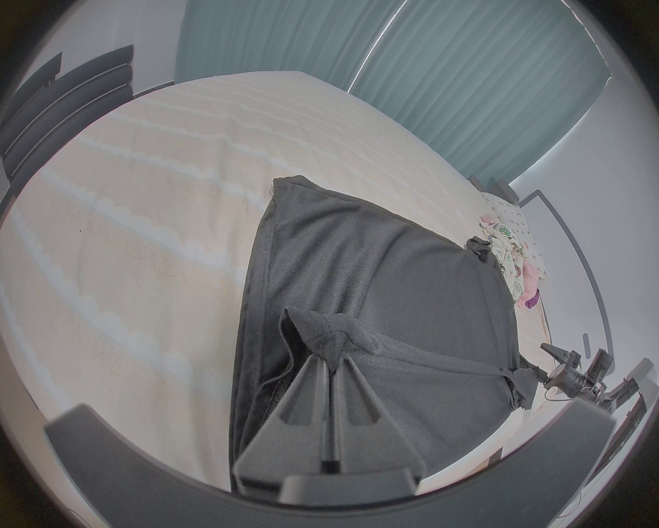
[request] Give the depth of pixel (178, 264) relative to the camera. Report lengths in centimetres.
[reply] 10.8 cm
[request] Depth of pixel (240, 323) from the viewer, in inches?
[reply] 4.4 in
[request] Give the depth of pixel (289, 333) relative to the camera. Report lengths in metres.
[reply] 0.114 m
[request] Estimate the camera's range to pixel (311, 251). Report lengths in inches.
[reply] 6.2 in
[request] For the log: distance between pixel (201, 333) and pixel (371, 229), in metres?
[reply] 0.192 m
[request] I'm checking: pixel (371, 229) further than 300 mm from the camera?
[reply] no
